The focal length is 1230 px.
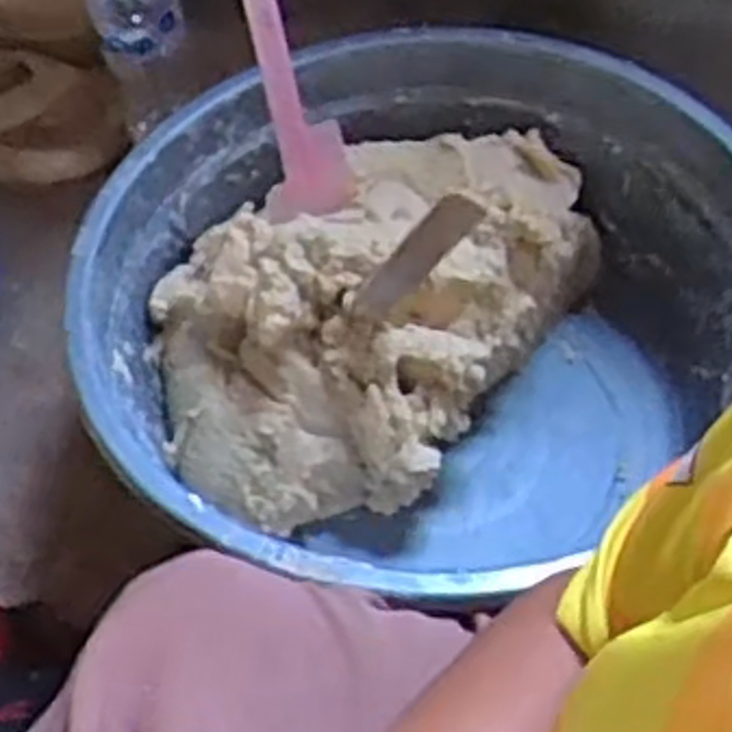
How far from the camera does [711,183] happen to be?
0.753 meters

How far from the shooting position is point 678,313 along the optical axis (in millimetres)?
802

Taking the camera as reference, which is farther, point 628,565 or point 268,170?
point 268,170

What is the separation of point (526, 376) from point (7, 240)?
41.3cm

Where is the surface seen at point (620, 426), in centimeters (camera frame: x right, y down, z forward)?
(16.6, 4.0, 81.1)

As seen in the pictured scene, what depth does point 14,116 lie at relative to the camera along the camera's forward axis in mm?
982

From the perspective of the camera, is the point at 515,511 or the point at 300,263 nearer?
the point at 300,263

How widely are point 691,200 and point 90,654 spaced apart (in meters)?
0.462

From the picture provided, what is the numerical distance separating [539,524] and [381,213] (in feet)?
0.728

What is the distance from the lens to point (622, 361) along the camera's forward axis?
2.753 ft

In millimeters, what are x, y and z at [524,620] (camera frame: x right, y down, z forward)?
(58, 94, 456)

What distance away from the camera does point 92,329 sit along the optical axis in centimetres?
69.2

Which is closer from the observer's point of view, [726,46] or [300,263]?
[300,263]

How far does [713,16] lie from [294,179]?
41.8 cm

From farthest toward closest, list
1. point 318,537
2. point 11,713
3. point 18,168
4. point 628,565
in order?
point 18,168, point 318,537, point 11,713, point 628,565

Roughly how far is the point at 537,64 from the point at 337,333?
0.222m

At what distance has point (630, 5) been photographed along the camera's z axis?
0.990m

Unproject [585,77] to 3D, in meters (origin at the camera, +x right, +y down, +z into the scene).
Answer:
(0.139, -0.183, 0.792)

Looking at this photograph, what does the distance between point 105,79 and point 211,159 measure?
8.66 inches

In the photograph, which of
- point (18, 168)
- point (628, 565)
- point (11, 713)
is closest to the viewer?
point (628, 565)

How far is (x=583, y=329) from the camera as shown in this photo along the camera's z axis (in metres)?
0.864

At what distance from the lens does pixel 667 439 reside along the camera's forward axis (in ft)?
2.624

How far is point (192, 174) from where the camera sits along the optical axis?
0.797 meters
